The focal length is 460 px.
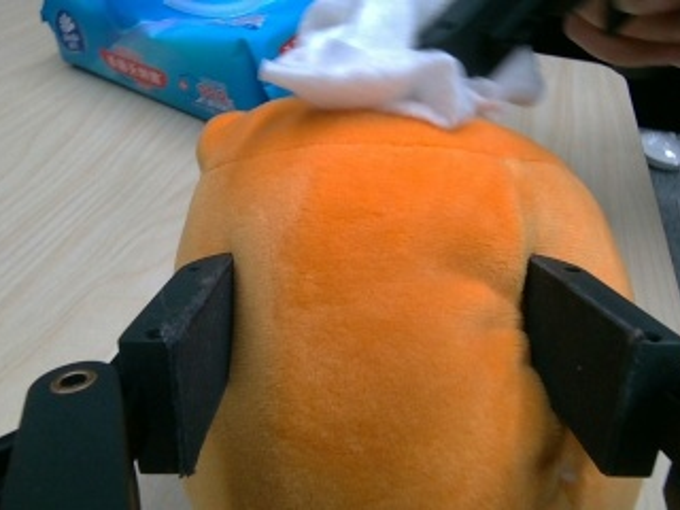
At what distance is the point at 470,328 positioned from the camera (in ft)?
0.277

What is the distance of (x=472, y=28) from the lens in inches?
4.50

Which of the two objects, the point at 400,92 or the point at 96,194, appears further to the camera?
the point at 96,194

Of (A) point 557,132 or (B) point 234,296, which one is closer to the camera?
(B) point 234,296

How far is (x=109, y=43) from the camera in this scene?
0.292m

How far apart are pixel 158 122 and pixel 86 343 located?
0.165 m

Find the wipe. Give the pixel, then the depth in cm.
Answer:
(385, 64), 9.5 cm

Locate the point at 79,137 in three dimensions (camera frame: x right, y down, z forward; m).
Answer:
(-0.161, -0.073, 0.282)

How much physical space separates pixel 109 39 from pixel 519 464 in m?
0.325

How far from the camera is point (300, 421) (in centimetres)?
7.7

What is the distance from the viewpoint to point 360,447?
75mm

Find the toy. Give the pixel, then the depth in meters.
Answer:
[396, 287], 0.085 meters

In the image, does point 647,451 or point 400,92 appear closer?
point 647,451

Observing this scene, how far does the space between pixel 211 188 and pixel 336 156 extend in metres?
0.030

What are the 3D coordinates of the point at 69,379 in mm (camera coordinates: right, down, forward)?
(-37, 17, 62)

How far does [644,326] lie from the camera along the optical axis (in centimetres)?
6.6

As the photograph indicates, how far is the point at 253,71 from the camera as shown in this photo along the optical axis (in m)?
0.250

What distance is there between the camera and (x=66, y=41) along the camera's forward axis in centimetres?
31.6
